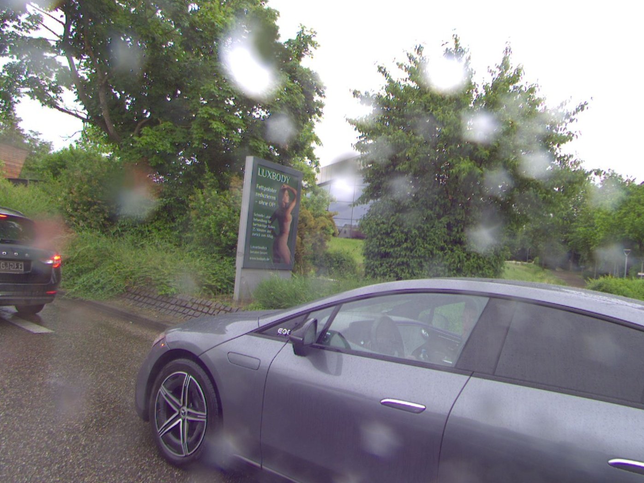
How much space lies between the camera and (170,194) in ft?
37.4

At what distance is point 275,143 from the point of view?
44.9 ft

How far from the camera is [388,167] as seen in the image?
7.73 m

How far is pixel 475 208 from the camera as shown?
742 cm

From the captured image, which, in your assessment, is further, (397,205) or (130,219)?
(130,219)

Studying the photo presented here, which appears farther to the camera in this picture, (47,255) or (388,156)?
(388,156)

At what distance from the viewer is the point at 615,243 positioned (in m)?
39.1

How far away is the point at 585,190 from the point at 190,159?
27.8 ft

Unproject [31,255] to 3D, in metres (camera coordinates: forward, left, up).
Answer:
(6.20, 3.69, -0.18)

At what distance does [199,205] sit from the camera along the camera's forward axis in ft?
33.3

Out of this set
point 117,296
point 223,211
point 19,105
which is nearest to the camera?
point 117,296

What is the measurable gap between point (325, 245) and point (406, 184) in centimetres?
371

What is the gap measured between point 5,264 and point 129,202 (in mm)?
5239

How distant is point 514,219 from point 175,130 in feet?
26.4

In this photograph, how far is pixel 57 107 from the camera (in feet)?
51.6

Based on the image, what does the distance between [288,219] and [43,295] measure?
14.0ft

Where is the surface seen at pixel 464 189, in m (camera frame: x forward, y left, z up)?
(7.06, -2.27, 0.80)

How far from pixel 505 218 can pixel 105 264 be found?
789 cm

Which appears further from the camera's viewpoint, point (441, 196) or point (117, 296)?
point (117, 296)

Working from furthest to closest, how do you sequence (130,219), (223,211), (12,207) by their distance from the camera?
(12,207) > (130,219) > (223,211)

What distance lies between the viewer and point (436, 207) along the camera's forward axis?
7263 mm

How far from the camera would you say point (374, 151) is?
7232 millimetres

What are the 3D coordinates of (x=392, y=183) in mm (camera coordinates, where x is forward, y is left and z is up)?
(7757, -1213, 952)
